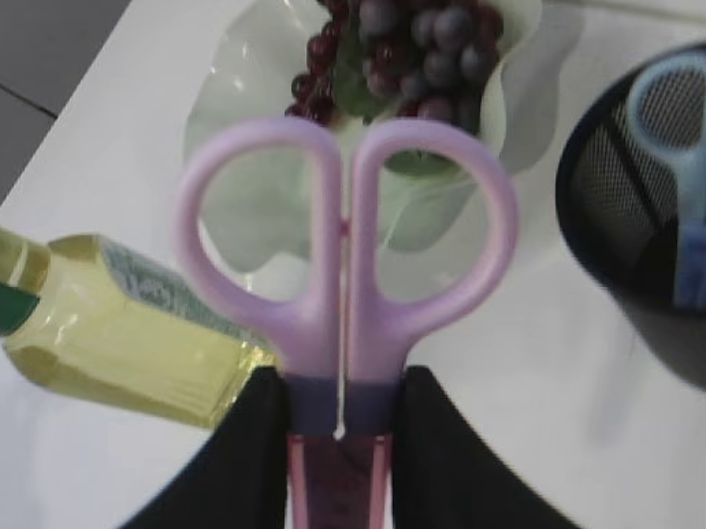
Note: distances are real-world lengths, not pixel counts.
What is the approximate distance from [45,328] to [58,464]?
23.2cm

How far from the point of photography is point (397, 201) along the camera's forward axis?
1.239 feet

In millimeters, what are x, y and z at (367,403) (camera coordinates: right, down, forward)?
(2, 23, 110)

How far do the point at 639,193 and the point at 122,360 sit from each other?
0.739 feet

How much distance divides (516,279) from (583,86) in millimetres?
106

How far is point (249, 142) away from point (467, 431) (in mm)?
51

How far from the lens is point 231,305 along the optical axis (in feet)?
0.344

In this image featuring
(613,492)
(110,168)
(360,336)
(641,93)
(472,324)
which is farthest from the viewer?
(110,168)

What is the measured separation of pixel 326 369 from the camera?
0.354ft

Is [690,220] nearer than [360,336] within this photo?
No

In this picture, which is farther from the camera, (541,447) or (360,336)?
(541,447)

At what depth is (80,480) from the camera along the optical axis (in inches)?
17.53

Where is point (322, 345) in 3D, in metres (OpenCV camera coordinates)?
(-0.005, 0.013, 0.106)

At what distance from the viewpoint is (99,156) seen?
1.920 ft

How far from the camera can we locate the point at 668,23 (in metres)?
0.327

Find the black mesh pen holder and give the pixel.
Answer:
(668, 341)

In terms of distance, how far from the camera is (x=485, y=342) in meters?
0.320

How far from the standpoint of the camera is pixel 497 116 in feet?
0.975
